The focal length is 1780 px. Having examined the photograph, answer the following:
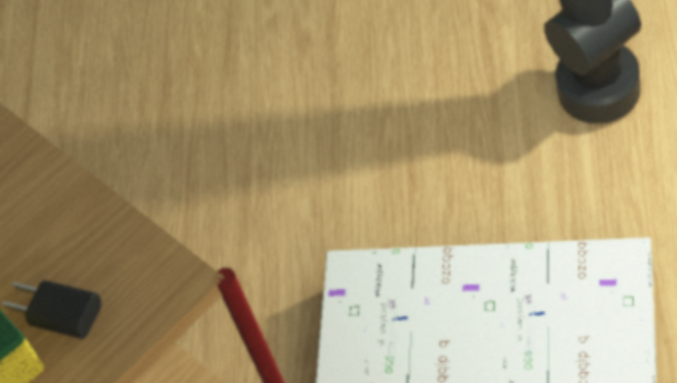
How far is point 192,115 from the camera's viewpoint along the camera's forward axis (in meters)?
1.644

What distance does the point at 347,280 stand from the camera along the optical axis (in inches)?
57.13

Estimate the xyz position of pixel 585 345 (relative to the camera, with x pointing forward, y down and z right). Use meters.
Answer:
(1.378, 0.120, 0.192)

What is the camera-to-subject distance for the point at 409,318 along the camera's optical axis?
4.660ft

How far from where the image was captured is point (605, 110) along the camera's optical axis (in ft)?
5.035

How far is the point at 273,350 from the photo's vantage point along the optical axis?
1.491m

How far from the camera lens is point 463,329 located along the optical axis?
1406 mm

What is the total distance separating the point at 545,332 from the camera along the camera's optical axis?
1390 mm

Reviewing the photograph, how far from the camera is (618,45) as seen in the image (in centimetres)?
148.8

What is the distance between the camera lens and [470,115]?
1586mm
